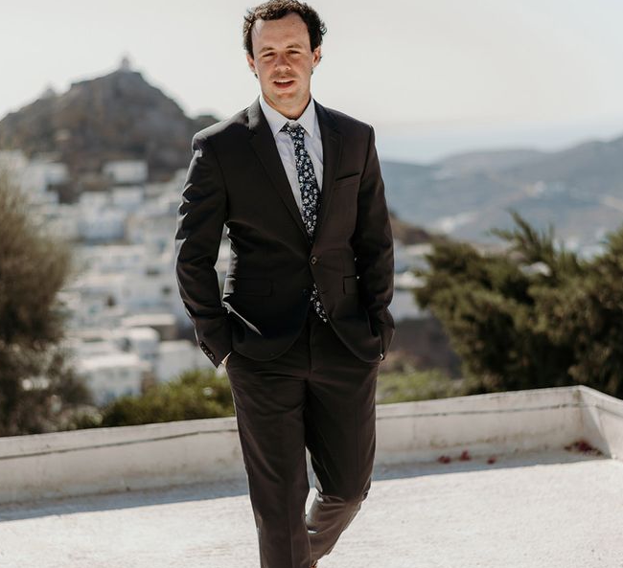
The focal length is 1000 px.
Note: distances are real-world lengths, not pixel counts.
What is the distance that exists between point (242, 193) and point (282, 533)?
2.65 ft

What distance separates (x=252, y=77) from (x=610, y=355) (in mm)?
4895

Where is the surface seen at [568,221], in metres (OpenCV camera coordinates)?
(12.54, -3.04, 48.81)

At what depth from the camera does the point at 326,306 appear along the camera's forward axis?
2357 mm

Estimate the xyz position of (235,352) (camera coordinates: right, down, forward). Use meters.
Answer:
(-0.18, 0.16, 2.36)

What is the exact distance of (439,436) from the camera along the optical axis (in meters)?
4.28

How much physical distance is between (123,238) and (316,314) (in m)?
71.8

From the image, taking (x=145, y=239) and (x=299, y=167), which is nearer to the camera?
(x=299, y=167)

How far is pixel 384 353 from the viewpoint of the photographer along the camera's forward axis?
2481 millimetres

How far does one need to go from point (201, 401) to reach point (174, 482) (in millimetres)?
3186

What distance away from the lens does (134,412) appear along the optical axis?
286 inches

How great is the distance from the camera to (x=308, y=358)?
92.3 inches

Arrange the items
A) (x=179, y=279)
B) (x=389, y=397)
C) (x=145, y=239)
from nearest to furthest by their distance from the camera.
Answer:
1. (x=179, y=279)
2. (x=389, y=397)
3. (x=145, y=239)

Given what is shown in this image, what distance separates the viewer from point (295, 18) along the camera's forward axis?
237 cm

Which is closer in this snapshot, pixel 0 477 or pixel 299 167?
pixel 299 167

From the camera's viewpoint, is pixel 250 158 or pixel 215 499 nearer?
pixel 250 158

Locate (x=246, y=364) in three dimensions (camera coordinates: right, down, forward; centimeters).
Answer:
(-15, 19, 236)

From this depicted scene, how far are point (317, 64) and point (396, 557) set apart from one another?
1.56 m

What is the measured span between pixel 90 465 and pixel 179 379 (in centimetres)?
417

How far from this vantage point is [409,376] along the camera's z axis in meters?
13.2

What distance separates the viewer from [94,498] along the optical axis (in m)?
3.85

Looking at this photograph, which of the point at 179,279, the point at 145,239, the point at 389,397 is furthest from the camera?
the point at 145,239

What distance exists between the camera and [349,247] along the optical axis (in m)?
2.48
